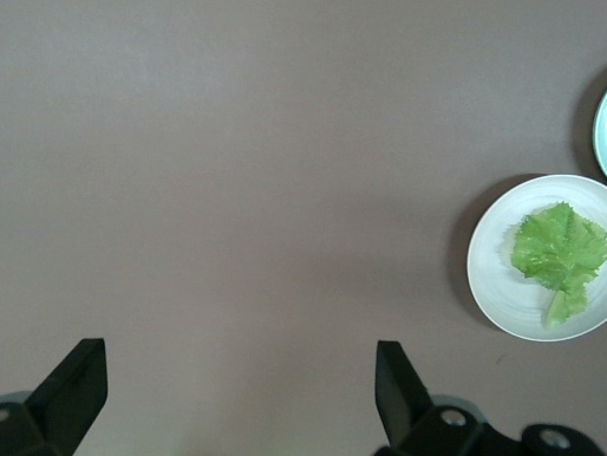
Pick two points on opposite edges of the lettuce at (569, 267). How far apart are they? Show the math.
Real span ≈ 13.4 cm
Edge pixels: (540, 212), (586, 299)
Span in pixels = sqrt((586 - 540)^2 + (299 - 212)^2) = 98 px
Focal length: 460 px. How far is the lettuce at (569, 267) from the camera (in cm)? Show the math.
Distance from the camera = focal length * real span / span in pixels = 460 * 13.4 / 98 = 62.9 cm
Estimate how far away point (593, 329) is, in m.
0.62
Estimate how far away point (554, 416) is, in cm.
64.3
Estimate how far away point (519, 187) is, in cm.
57.6
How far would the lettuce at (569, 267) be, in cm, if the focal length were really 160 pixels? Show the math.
Distance from the camera = focal length * real span / span in pixels = 160 * 13.4 / 98 = 21.9 cm
